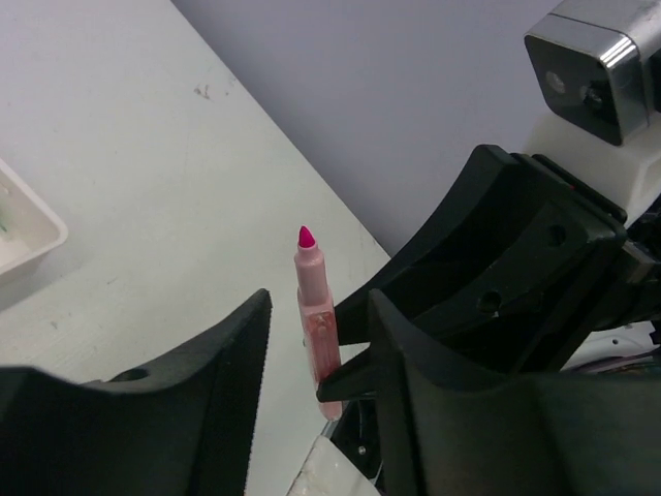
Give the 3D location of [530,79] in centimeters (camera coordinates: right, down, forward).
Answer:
(26.7, -23.7, 55.0)

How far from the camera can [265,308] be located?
0.136 meters

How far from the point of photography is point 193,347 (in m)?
0.093

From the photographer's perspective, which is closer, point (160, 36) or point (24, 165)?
point (24, 165)

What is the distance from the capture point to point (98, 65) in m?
0.503

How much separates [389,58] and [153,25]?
0.365 m

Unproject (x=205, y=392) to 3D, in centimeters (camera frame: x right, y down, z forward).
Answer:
(-2.6, 2.8, 7.9)

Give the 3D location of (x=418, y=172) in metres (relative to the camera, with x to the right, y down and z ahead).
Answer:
(0.138, -0.134, 0.681)

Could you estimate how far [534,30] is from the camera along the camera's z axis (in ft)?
0.453

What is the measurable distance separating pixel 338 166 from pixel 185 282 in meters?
0.389

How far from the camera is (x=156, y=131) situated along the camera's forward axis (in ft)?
1.684

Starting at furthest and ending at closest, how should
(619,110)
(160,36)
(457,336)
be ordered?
(160,36) → (457,336) → (619,110)

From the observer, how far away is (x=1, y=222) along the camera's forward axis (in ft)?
1.123

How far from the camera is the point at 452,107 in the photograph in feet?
2.004

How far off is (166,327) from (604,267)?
0.380 m

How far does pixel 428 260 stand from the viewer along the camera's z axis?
0.181 meters

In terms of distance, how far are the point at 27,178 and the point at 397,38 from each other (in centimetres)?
50.8

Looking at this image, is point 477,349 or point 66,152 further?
point 66,152

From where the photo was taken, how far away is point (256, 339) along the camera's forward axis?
12.1 cm

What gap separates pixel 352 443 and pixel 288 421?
3.51 inches

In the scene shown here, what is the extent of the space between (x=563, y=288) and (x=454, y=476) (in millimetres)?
107

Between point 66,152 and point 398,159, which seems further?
point 398,159

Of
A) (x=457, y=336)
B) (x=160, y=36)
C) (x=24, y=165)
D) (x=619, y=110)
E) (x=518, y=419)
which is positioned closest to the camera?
(x=518, y=419)
